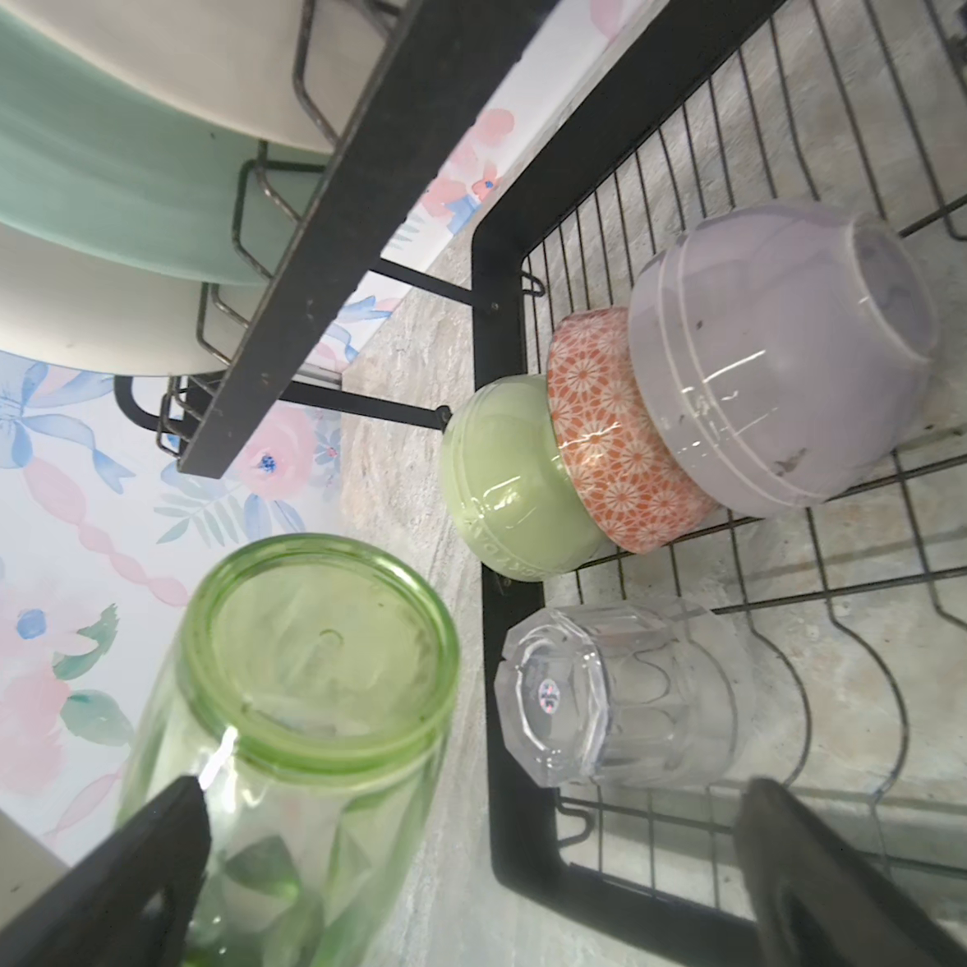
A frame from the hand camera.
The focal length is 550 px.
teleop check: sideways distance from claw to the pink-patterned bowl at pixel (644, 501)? right 7.4 cm
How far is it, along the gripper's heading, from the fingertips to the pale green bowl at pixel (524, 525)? about 18.3 cm
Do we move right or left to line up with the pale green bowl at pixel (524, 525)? right
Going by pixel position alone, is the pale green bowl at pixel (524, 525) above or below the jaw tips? above
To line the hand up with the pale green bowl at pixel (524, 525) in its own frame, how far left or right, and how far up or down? right 2.9 cm / down 5.3 cm
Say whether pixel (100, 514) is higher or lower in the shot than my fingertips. higher
